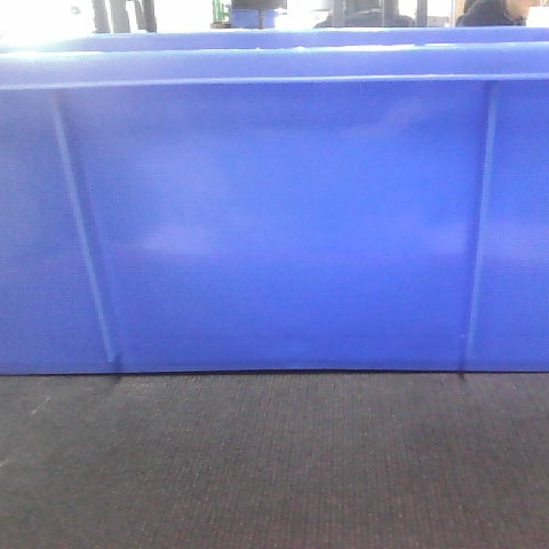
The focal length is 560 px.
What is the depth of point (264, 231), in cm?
27.8
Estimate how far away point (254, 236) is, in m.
0.28
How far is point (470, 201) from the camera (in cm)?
27.2
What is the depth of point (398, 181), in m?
0.27
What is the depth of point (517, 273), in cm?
29.0
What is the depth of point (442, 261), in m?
0.28
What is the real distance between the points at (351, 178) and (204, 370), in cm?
13.9
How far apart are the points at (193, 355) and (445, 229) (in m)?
0.15
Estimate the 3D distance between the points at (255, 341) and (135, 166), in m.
0.11
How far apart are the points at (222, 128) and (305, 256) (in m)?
0.07
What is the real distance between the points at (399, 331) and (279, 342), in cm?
6.6
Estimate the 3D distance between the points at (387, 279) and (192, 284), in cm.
10.1
